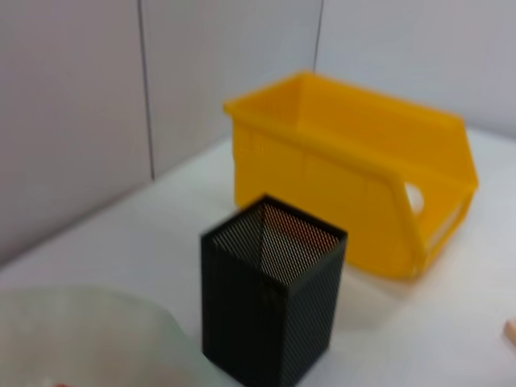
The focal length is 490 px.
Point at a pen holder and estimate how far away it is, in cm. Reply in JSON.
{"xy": [270, 302], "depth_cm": 29.8}
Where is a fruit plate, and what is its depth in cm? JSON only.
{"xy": [89, 330], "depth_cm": 34.1}
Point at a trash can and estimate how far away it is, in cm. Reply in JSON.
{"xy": [254, 298], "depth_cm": 30.5}
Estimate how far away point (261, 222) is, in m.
0.371
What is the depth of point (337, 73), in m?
0.838
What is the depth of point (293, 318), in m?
0.304
